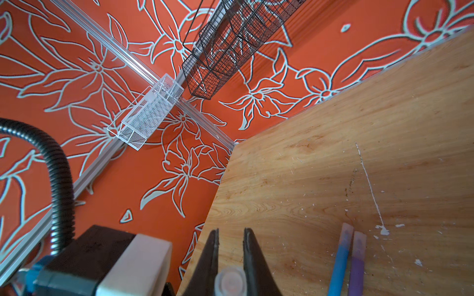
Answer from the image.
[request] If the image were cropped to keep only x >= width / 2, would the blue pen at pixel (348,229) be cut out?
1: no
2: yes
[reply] 1
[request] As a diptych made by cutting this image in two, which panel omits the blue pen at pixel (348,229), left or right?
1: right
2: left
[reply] 2
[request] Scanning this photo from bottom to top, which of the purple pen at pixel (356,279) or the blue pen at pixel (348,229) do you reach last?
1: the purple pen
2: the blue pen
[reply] 2
